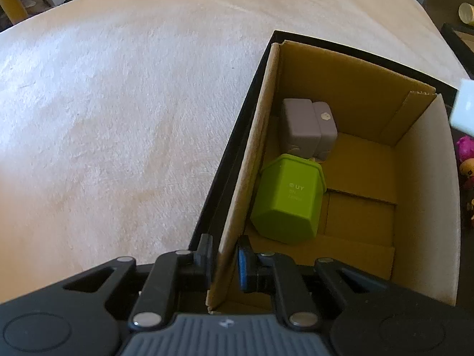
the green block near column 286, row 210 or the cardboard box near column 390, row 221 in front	The green block.
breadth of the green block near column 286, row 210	4.4 centimeters.
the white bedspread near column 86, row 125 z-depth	26.8 centimeters.
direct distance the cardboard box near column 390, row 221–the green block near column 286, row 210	10.7 centimeters.
